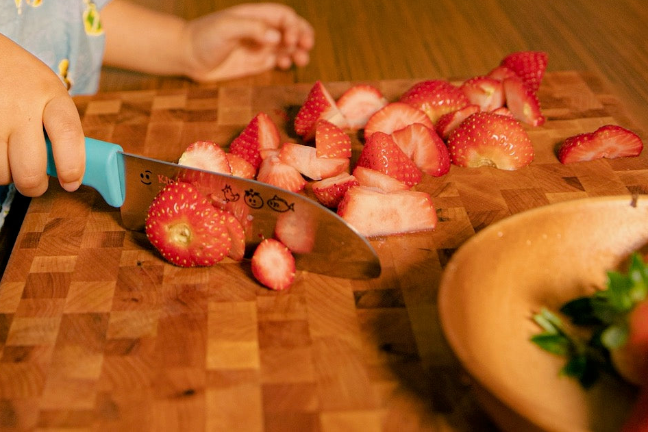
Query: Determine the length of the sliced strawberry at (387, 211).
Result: Around 4.3 cm.
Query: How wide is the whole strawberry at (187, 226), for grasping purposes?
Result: Around 3.8 cm.
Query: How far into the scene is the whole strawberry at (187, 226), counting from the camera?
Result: Around 50.5 cm.
